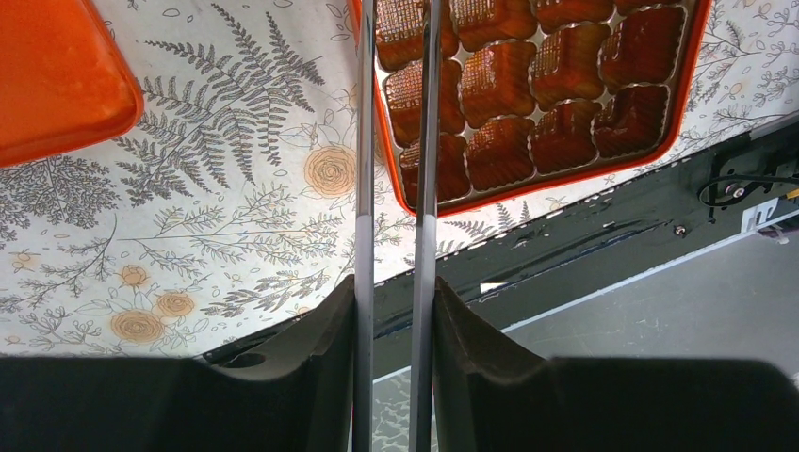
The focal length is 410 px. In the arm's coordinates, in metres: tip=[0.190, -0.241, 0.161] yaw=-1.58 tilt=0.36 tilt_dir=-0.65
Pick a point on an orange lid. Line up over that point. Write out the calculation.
Orange lid: pixel (57, 76)
Spot straight below the gripper: (348, 133)
Gap right in the picture ≈ -0.159 m
Gap up in the picture ≈ 0.047 m
Picture right, in the arm's axes = (cos(yaw), sin(yaw)) = (cos(-1.58), sin(-1.58)) = (-0.009, -1.000)
Picture up, in the arm's axes = (-sin(yaw), cos(yaw)) = (1.000, -0.009)
Move = gap right * picture right + gap up * picture up = -0.159 * (-0.009, -1.000) + 0.047 * (1.000, -0.009) = (0.048, 0.159) m
Target = tip + move = (0.190, -0.241) + (0.048, 0.159) = (0.238, -0.082) m
Length of the move = sqrt(0.048^2 + 0.159^2) = 0.166 m
Lined up to begin with (within 0.02 m)? 0.166 >= 0.02, so no
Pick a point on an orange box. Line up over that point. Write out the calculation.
Orange box: pixel (637, 56)
Spot straight below the gripper: (348, 133)
Gap right in the picture ≈ 0.168 m
Gap up in the picture ≈ 0.053 m
Picture right, in the arm's axes = (cos(yaw), sin(yaw)) = (cos(-1.58), sin(-1.58)) = (-0.009, -1.000)
Picture up, in the arm's axes = (-sin(yaw), cos(yaw)) = (1.000, -0.009)
Move = gap right * picture right + gap up * picture up = 0.168 * (-0.009, -1.000) + 0.053 * (1.000, -0.009) = (0.051, -0.168) m
Target = tip + move = (0.190, -0.241) + (0.051, -0.168) = (0.241, -0.409) m
Length of the move = sqrt(0.051^2 + (-0.168)^2) = 0.176 m
Lined up to begin with (within 0.02 m)? 0.176 >= 0.02, so no
